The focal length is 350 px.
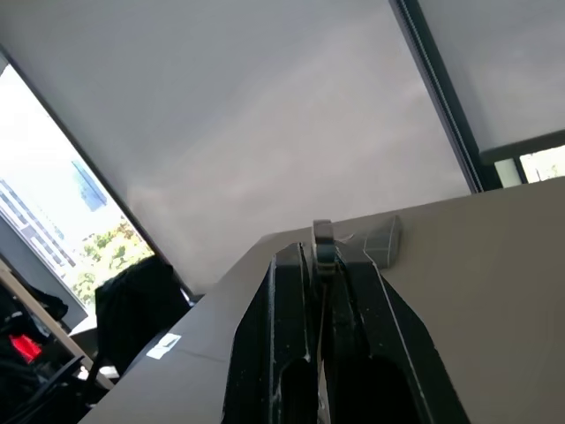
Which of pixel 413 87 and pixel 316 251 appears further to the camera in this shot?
pixel 413 87

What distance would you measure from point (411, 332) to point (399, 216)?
0.583 m

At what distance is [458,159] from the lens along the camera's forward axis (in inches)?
28.53

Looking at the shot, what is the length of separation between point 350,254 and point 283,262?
0.053 feet

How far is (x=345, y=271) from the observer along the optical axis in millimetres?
78

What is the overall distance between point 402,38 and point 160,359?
2.627 feet

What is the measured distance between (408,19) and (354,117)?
232 mm

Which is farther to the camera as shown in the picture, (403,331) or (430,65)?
(430,65)

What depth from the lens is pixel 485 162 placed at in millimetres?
689

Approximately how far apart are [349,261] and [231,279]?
750 mm

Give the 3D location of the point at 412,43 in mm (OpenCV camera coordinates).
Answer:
(263, -327, 670)

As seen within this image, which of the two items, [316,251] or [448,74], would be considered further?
[448,74]

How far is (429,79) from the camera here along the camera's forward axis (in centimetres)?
68.8

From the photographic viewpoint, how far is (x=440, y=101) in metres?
0.697

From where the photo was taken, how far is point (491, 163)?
68.8cm

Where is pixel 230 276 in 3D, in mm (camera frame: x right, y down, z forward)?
(-109, 153, 821)

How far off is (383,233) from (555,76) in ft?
1.275

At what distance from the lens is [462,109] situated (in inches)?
26.72

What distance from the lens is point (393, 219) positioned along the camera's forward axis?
55.9 cm

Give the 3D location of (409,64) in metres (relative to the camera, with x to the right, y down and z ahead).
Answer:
(0.271, -0.303, 0.710)

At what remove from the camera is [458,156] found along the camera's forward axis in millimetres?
723
